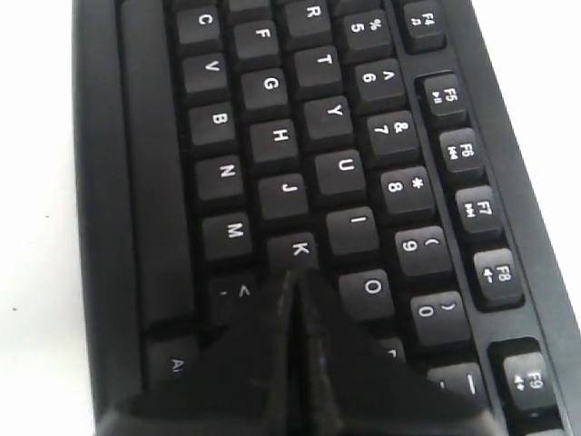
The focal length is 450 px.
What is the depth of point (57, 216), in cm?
16.2
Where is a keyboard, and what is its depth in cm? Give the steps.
Pixel: (259, 136)
Opposite edges: (79, 218), (540, 218)
Size in pixels = 540 - 79 = 461 px
Physical size ≈ 14.6 cm
Distance = focal length * physical size / size in pixels = 450 * 14.6 / 461 = 14.3 cm
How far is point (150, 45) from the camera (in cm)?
15.7
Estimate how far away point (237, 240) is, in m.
0.136
